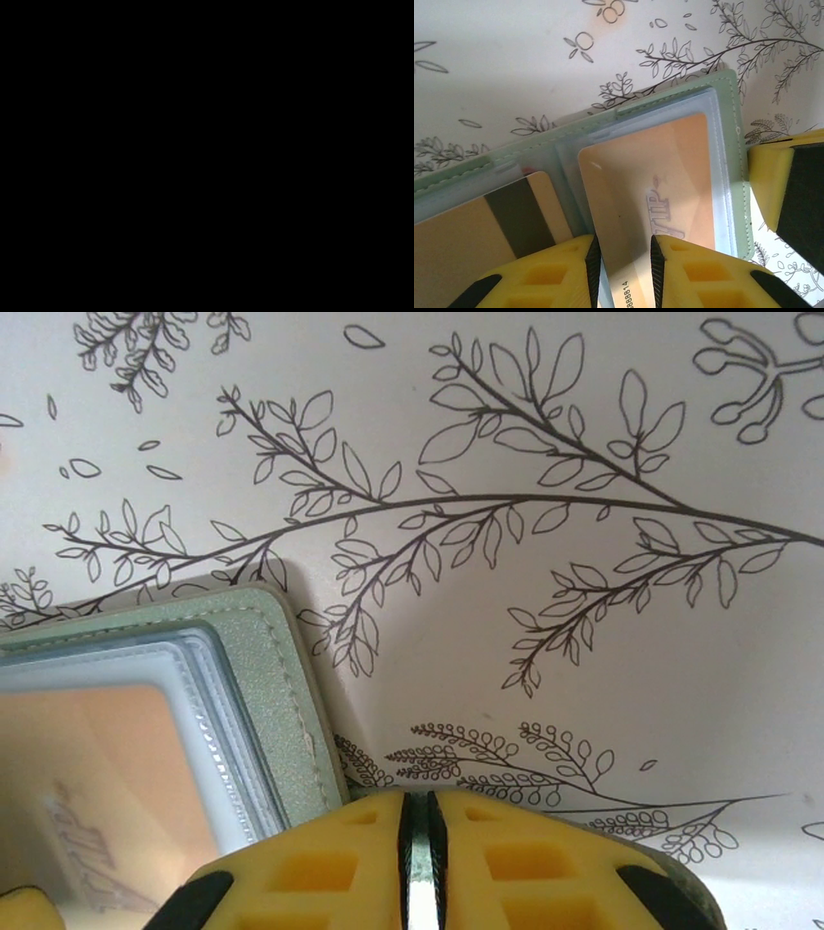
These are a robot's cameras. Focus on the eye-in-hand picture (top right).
sideways alignment to the orange card at pixel (x=657, y=174) (m; count right as positive): +0.012
gripper line-up move for the card holder at pixel (x=732, y=161) (m; use signs: + is right and up): [+0.053, +0.015]
the card holder at pixel (x=732, y=161) depth along approach from the jaw tips (m): 0.039
